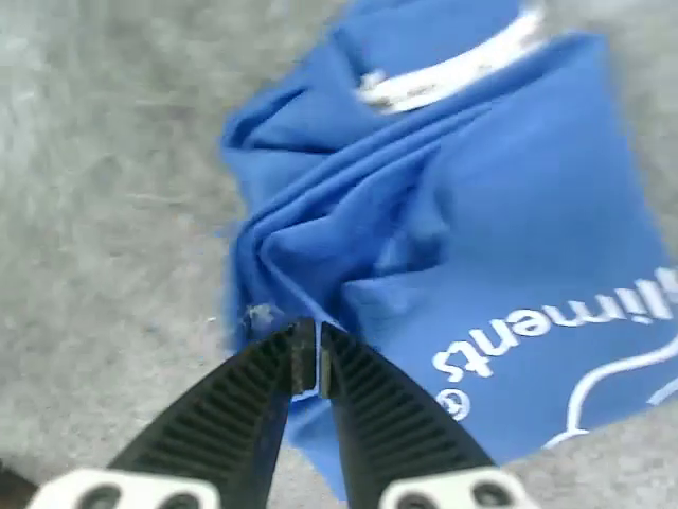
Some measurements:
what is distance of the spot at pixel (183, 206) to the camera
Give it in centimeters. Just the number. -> 17.4
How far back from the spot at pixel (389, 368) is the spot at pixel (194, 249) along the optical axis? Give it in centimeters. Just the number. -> 7.2
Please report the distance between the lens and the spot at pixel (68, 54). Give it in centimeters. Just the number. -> 15.0
